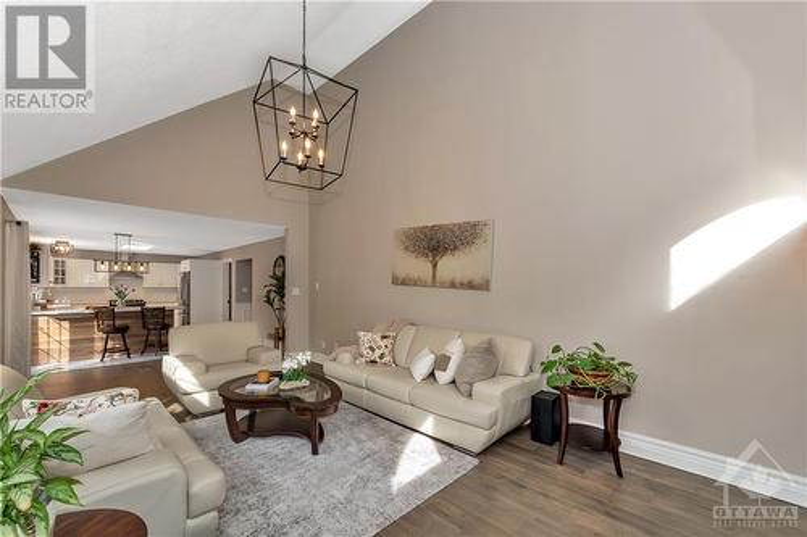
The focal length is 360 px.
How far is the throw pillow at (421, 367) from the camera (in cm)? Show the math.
Endpoints: (434, 353), (413, 377)
Actual size ≈ 33.2 cm
Apparent size = √((434 - 413)² + (377 - 353)²) = 32 px
Distance = focal length · actual size / apparent size = 360 · 33.2 / 32 = 373.5 cm
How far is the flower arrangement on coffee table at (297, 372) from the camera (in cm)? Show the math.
Endpoints: (296, 352), (295, 389)
Actual size ≈ 33.5 cm
Apparent size = √((296 - 295)² + (389 - 352)²) = 37 px
Distance = focal length · actual size / apparent size = 360 · 33.5 / 37 = 325.9 cm
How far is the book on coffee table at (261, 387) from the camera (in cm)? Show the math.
Endpoints: (244, 390), (279, 384)
Actual size ≈ 31.3 cm
Apparent size = √((279 - 244)² + (390 - 384)²) = 36 px
Distance = focal length · actual size / apparent size = 360 · 31.3 / 36 = 313.0 cm
